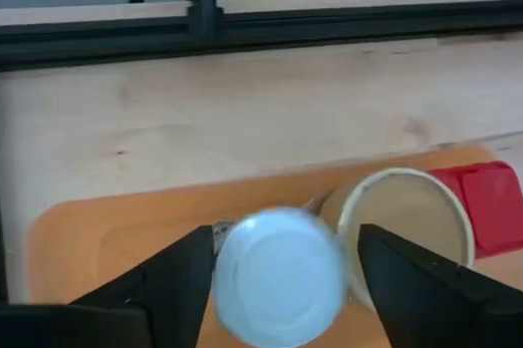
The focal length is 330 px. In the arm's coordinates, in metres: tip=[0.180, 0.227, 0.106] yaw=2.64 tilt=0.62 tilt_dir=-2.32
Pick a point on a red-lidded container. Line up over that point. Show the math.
Red-lidded container: at (490, 205)
Going straight down, the gripper lands at: (247, 253)
Error right in the picture ≈ 0.113 m
Error up in the picture ≈ 0.021 m
Picture right, in the arm's axes = (cos(yaw), sin(yaw)) = (cos(2.64), sin(2.64)) = (-0.877, 0.481)
Picture up, in the arm's axes = (-sin(yaw), cos(yaw)) = (-0.481, -0.877)
Move = error right · picture right + error up · picture up = 0.113 · (-0.877, 0.481) + 0.021 · (-0.481, -0.877) = (-0.109, 0.036) m
Target = tip + move = (0.180, 0.227) + (-0.109, 0.036) = (0.071, 0.263) m
Distance to move = √((-0.109)² + 0.036²) = 0.115 m
Lined up to begin with (within 0.02 m)? 0.115 ≥ 0.02, so no
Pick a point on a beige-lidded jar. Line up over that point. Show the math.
Beige-lidded jar: at (410, 223)
Going straight down, the gripper lands at: (247, 253)
Error right in the picture ≈ 0.050 m
Error up in the picture ≈ 0.008 m
Picture right, in the arm's axes = (cos(yaw), sin(yaw)) = (cos(2.64), sin(2.64)) = (-0.877, 0.481)
Picture up, in the arm's axes = (-sin(yaw), cos(yaw)) = (-0.481, -0.877)
Move = error right · picture right + error up · picture up = 0.050 · (-0.877, 0.481) + 0.008 · (-0.481, -0.877) = (-0.048, 0.017) m
Target = tip + move = (0.180, 0.227) + (-0.048, 0.017) = (0.132, 0.244) m
Distance to move = √((-0.048)² + 0.017²) = 0.051 m
Lined up to begin with (within 0.02 m)? 0.051 ≥ 0.02, so no
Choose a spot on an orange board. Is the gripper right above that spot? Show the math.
Orange board: at (90, 252)
Going straight down, the gripper lands at: (247, 253)
Error right in the picture ≈ -0.100 m
Error up in the picture ≈ 0.000 m
Picture right, in the arm's axes = (cos(yaw), sin(yaw)) = (cos(2.64), sin(2.64)) = (-0.877, 0.481)
Picture up, in the arm's axes = (-sin(yaw), cos(yaw)) = (-0.481, -0.877)
Move = error right · picture right + error up · picture up = -0.100 · (-0.877, 0.481) + 0.000 · (-0.481, -0.877) = (0.088, -0.048) m
Target = tip + move = (0.180, 0.227) + (0.088, -0.048) = (0.268, 0.179) m
Distance to move = √(0.088² + (-0.048)²) = 0.100 m
Lined up (within 0.02 m)? 0.100 ≥ 0.02, so no
